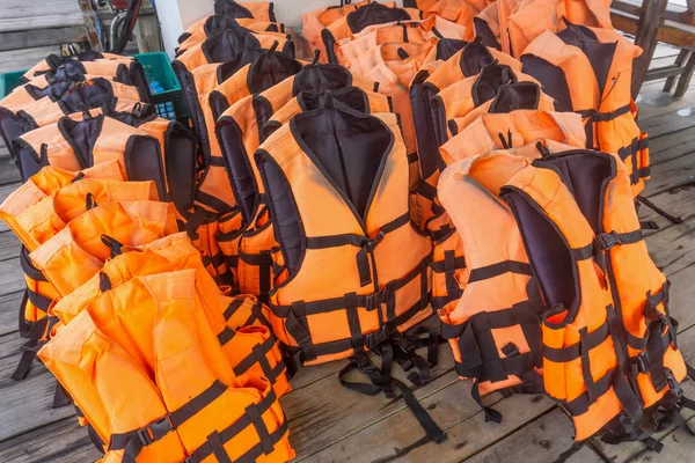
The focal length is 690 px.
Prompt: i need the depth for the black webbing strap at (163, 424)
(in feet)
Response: about 4.3 feet

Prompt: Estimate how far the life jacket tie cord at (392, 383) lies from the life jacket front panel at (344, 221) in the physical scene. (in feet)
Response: about 1.4 feet

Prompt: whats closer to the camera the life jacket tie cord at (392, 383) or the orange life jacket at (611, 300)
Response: the orange life jacket

